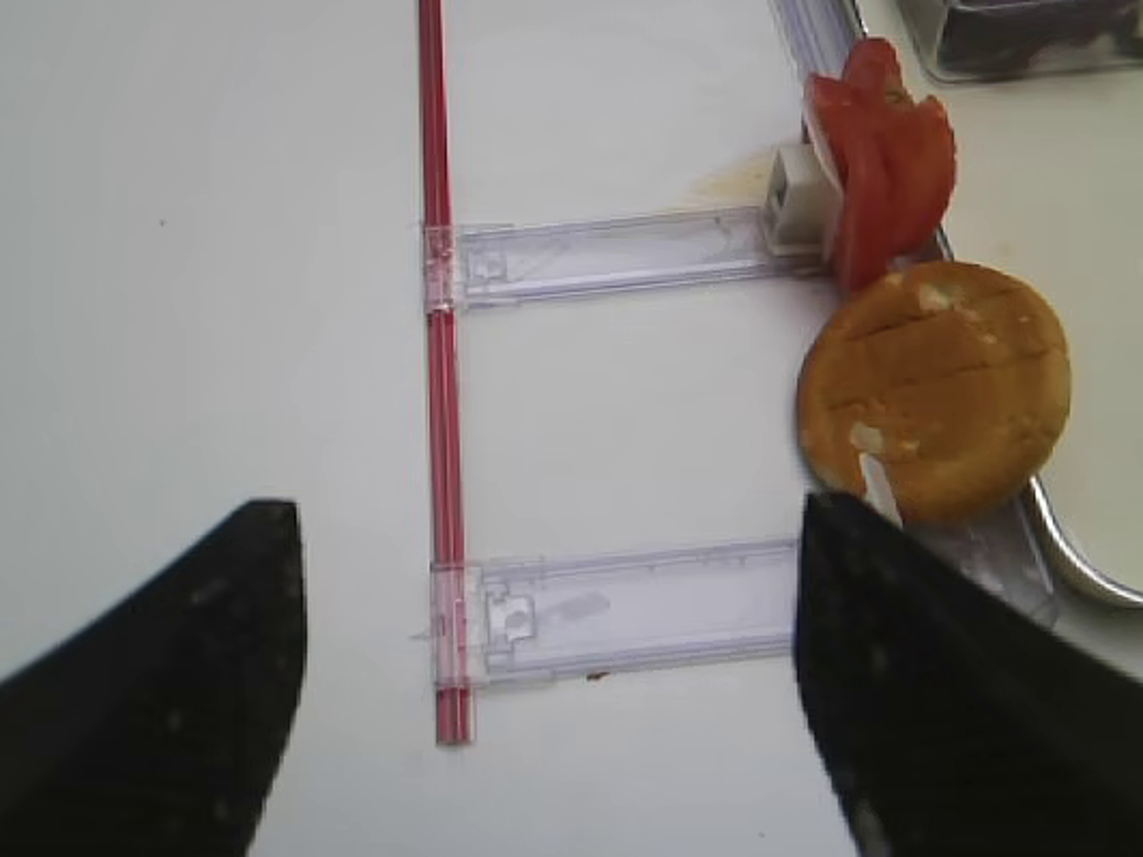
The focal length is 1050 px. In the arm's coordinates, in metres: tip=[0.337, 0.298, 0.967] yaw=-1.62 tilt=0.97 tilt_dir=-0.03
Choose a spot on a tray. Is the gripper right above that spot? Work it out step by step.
Tray: at (1088, 196)
Going straight down, the gripper lands at: (567, 851)
Error right in the picture ≈ 0.207 m
Error up in the picture ≈ 0.226 m
Picture right, in the arm's axes = (cos(yaw), sin(yaw)) = (cos(-1.62), sin(-1.62)) = (-0.049, -0.999)
Picture up, in the arm's axes = (-sin(yaw), cos(yaw)) = (0.999, -0.049)
Move = error right * picture right + error up * picture up = 0.207 * (-0.049, -0.999) + 0.226 * (0.999, -0.049) = (0.216, -0.218) m
New position = tip + move = (0.337, 0.298) + (0.216, -0.218) = (0.553, 0.080) m
Length of the move = sqrt(0.216^2 + (-0.218)^2) = 0.307 m
Lined up (within 0.02 m)? 0.307 >= 0.02, so no
